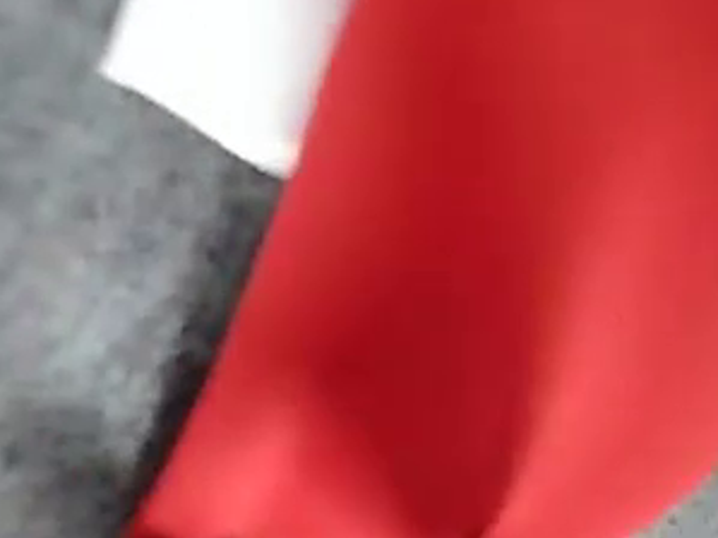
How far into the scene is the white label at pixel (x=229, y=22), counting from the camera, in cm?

Approximately 9.2cm

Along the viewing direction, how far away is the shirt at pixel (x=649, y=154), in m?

Approximately 0.119m

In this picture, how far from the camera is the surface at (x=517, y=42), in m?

Approximately 0.106m

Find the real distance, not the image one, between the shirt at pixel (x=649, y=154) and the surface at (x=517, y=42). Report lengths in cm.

Approximately 2.3cm

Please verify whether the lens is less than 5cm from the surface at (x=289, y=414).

Nope

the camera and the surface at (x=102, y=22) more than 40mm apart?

Yep

